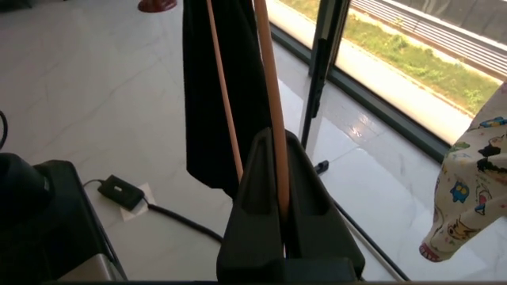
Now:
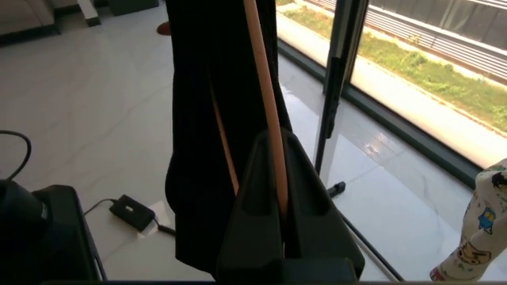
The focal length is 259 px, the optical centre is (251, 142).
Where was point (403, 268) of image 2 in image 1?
[380, 238]
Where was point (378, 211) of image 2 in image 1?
[358, 187]
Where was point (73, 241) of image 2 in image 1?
[76, 213]
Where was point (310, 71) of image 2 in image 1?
[295, 53]
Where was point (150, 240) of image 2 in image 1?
[141, 219]
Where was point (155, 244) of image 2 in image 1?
[146, 223]
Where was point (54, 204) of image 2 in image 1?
[54, 178]
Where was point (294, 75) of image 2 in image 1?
[280, 56]
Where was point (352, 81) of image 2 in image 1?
[336, 64]
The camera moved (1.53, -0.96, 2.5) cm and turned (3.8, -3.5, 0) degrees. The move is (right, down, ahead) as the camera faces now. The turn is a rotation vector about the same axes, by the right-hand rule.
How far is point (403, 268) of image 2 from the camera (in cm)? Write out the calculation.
In image 1: (380, 238)
Lens distortion: small
Corrected for the turn = (380, 238) rotated by (-3.8, 3.5, 0) degrees = (404, 262)
Parallax in y = 262 − 268 = -6 px, too small to triangulate
Estimated depth ≈ 74.2 cm
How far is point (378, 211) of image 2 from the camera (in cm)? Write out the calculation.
In image 1: (358, 187)
Lens distortion: small
Corrected for the turn = (358, 187) rotated by (-3.8, 3.5, 0) degrees = (379, 206)
Parallax in y = 206 − 211 = -5 px, too small to triangulate
Estimated depth ≈ 87.2 cm
